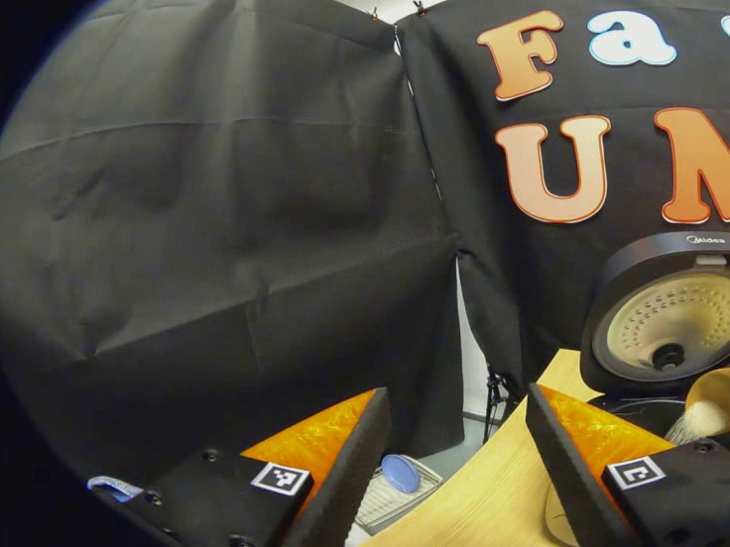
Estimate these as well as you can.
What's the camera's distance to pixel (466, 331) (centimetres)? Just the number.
115.8
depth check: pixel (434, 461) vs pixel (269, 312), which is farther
pixel (434, 461)
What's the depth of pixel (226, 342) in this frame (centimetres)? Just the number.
52.8
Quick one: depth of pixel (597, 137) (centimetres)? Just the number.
55.9
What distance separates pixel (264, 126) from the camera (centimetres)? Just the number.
60.5
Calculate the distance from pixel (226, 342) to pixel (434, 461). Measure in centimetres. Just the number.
115.1
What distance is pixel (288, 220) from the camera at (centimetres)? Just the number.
64.9
